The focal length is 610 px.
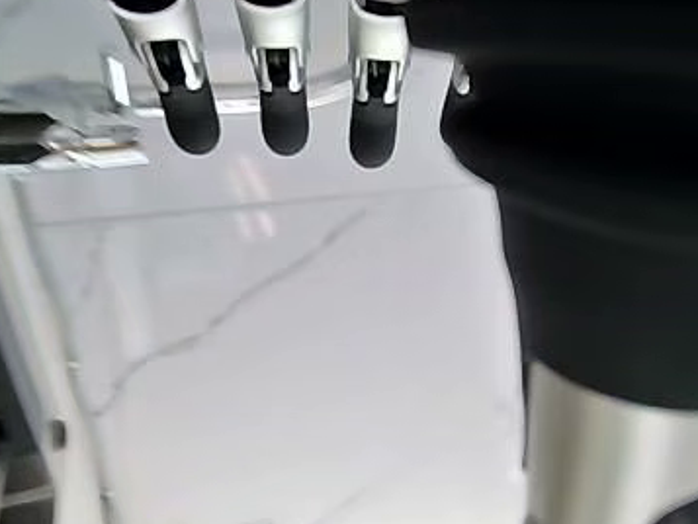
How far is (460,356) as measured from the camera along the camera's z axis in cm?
79.1

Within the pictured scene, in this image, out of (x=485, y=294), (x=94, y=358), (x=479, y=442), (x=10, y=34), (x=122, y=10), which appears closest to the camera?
(x=122, y=10)

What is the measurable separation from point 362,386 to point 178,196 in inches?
13.85

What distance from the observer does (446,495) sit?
3.251ft

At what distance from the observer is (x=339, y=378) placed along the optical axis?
29.30 inches

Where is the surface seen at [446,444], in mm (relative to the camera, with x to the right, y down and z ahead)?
(145, 277, 903)

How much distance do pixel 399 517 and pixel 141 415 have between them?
0.50 metres

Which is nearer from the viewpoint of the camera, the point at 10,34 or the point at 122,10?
the point at 122,10

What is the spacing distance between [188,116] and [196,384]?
0.55 m

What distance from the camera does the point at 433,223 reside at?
647 millimetres

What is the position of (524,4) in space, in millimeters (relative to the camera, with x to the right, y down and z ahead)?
(14, -21, 49)

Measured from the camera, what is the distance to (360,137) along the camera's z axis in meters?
0.18

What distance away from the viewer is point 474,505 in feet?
3.41

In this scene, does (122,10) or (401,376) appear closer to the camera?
(122,10)

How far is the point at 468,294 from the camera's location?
72.5 centimetres

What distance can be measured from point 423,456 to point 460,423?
0.258 ft

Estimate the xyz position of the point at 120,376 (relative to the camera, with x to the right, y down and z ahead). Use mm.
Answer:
(-239, 120, 639)

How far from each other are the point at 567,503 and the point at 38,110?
360mm

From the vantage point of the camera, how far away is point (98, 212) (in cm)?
53.0

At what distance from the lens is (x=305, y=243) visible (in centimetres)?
61.4

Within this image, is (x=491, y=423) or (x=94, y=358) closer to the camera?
(x=94, y=358)

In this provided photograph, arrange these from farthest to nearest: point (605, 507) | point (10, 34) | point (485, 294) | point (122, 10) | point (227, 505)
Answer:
point (227, 505)
point (485, 294)
point (10, 34)
point (122, 10)
point (605, 507)

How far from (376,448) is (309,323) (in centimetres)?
27.5
